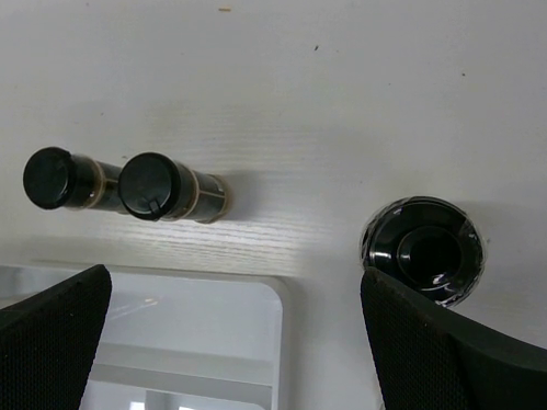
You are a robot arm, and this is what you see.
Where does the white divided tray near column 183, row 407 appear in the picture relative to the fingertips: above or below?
Below
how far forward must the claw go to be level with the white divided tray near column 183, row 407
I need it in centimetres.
2.8 cm
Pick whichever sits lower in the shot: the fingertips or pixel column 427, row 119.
The fingertips
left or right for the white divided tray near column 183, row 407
Left
